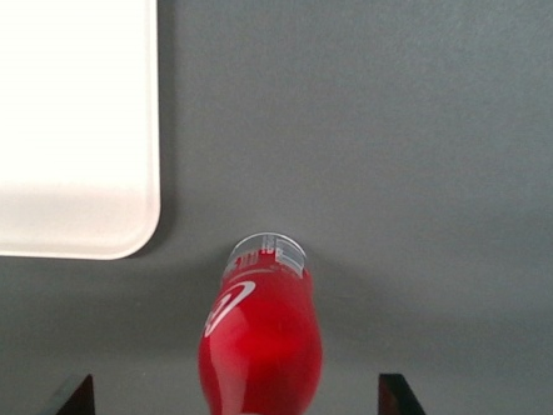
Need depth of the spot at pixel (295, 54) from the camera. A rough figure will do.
0.27 m
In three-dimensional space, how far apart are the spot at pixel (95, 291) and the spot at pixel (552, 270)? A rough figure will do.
0.28 m
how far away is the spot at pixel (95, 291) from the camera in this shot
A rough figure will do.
0.29 m
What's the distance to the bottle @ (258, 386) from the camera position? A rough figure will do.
0.15 m
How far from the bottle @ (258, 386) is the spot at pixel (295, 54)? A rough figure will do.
0.18 m
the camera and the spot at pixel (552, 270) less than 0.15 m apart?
no
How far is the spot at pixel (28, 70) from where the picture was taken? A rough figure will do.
0.27 m
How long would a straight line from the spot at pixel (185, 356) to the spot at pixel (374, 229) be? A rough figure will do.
0.14 m
